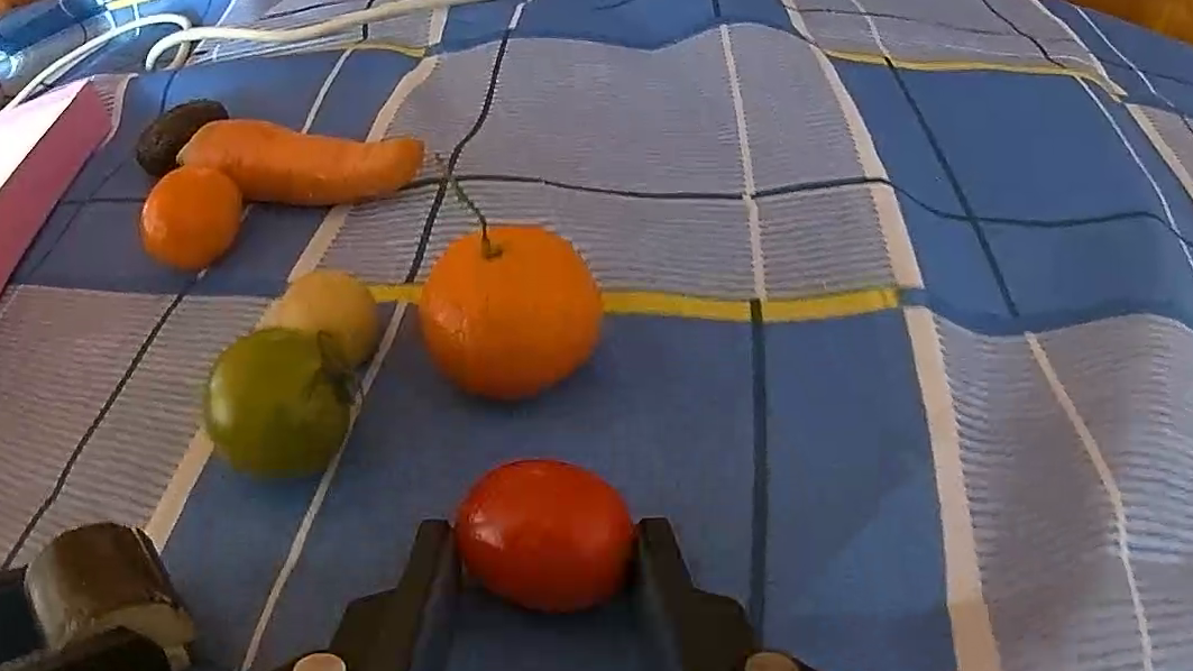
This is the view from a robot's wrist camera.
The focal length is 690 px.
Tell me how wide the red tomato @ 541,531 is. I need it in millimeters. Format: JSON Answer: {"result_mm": 30}
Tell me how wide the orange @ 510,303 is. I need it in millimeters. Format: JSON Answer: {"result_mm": 39}
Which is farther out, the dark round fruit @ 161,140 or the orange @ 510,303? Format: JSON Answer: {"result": "dark round fruit"}
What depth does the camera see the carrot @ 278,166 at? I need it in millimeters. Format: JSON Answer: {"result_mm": 212}
